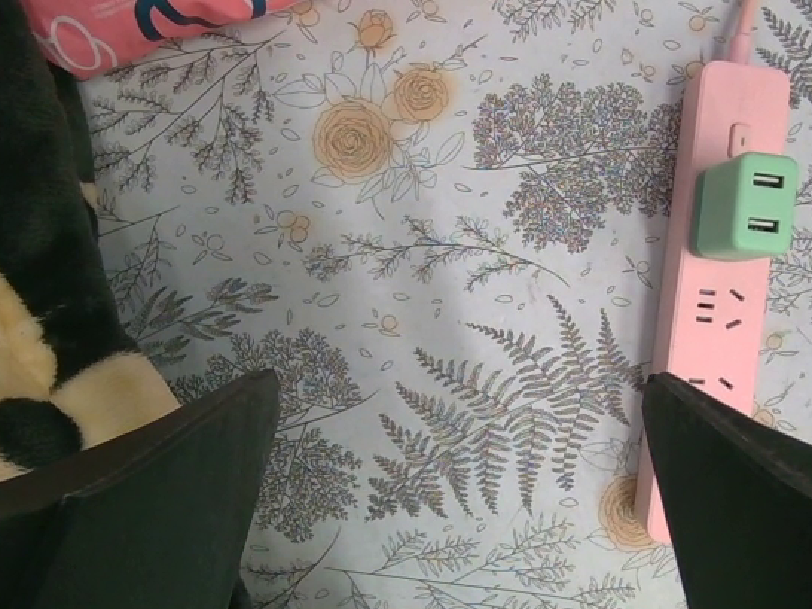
Where would the pink power strip land, bottom or top, once the image is given a quarter-turn counterclockwise? Top.
If you ran np.fliplr on the photo, which side would the pink power strip appear on, right or left? Left.
From the wrist camera's view, on which side of the gripper, right or left, could another object sit without sharing the teal plug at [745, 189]'s side? Left.
